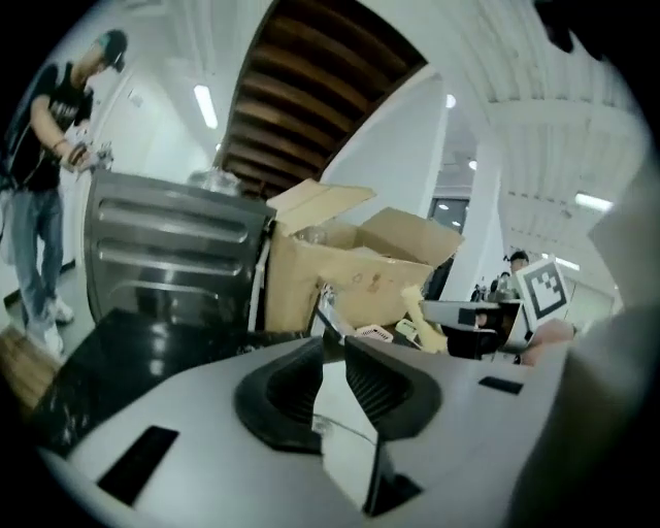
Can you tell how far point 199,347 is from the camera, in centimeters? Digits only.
22.9
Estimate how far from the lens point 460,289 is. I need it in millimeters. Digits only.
1152
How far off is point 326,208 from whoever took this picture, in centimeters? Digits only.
38.4
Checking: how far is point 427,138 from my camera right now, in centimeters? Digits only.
75.8
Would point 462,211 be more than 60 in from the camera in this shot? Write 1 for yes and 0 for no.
1
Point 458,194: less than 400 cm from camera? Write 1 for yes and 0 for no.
1
